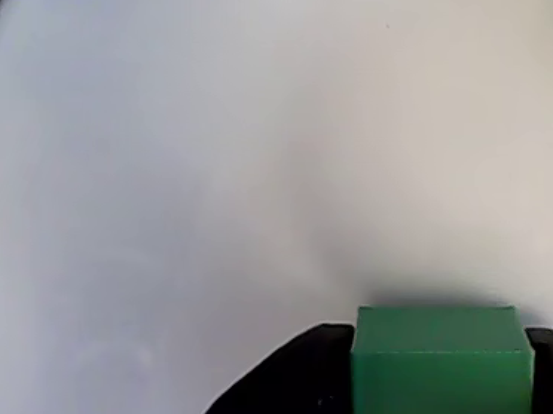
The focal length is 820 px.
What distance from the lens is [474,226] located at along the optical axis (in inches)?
3.96

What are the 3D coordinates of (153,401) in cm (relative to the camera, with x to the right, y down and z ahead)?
(-1.9, 2.9, 11.8)

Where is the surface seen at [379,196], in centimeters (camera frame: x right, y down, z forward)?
(1.3, -0.1, 10.4)

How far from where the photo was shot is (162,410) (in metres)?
0.118

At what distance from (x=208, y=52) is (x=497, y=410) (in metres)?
0.058

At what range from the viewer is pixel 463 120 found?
9.9cm

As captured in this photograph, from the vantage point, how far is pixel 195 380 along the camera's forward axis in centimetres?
11.6

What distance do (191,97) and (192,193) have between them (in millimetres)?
13

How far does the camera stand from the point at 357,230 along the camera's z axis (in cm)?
10.5

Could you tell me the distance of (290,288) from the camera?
4.30 inches

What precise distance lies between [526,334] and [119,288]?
0.059 metres

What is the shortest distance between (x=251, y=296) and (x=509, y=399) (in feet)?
0.130

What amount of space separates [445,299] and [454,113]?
2.4 cm

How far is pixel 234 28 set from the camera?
104 millimetres

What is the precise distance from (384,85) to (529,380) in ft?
0.134

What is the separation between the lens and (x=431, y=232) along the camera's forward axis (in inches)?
4.03

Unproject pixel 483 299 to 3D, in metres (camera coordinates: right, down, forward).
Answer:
(0.026, 0.012, 0.101)

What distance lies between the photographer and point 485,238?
10.0 cm
